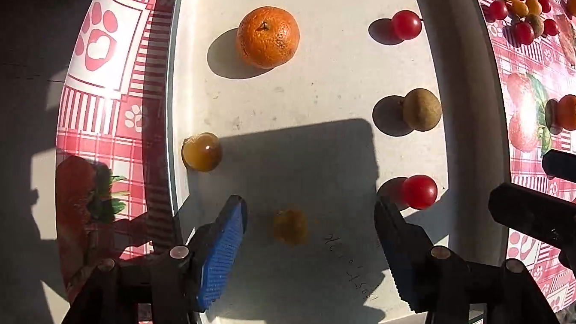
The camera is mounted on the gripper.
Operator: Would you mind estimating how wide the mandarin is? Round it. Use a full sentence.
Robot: The width of the mandarin is 4 cm.
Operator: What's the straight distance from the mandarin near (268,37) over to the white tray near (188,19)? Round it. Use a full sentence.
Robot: The segment joining the mandarin and the white tray has a length of 7 cm.
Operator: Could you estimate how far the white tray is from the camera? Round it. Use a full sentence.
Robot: The camera is separated from the white tray by 15 cm.
